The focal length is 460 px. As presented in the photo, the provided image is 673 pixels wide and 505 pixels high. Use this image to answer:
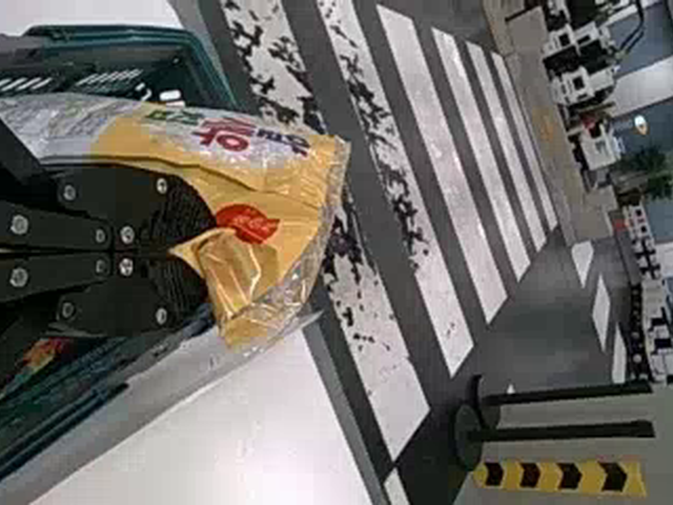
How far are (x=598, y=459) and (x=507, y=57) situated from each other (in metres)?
5.11

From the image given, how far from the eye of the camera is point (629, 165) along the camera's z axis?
39.250ft

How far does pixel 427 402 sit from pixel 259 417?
6.144 feet

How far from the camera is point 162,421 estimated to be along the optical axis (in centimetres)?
42.7

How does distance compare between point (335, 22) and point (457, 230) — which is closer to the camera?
point (335, 22)

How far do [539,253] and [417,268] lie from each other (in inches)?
107.33

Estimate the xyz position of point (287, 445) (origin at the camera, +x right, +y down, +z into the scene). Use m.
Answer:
(-0.056, 0.222, 0.527)

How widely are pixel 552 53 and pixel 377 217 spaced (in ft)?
23.57

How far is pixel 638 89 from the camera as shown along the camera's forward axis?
37.845ft

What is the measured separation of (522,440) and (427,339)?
2.176 feet

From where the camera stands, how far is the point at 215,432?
46.3 centimetres

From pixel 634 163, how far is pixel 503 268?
1097.6cm

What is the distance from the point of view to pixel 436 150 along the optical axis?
3091mm

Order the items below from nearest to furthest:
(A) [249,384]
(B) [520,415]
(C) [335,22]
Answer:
(A) [249,384] < (C) [335,22] < (B) [520,415]

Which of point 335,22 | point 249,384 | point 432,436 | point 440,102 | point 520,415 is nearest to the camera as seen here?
point 249,384

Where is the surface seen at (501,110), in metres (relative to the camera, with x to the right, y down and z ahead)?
(1.782, -1.536, 4.819)

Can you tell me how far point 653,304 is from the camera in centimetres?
1005.2

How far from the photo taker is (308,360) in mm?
587

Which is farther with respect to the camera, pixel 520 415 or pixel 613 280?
pixel 613 280

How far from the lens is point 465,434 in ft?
7.71

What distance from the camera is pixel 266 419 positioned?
514 mm

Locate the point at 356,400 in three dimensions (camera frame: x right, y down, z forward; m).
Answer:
(0.080, 0.586, 1.801)
